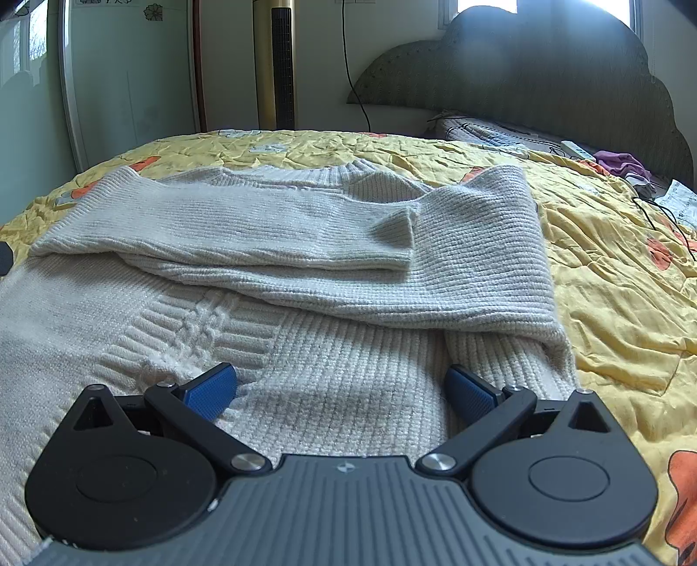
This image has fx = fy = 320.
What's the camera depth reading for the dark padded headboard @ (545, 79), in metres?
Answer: 1.010
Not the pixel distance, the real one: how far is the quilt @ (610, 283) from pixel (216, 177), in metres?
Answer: 0.420
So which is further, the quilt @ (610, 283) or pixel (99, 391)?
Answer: quilt @ (610, 283)
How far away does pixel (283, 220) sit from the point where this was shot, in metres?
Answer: 0.233
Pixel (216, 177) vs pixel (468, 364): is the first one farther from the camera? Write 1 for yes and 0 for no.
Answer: 1
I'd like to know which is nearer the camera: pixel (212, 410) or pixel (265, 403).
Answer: pixel (212, 410)
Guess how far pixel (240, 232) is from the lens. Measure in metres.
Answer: 0.220
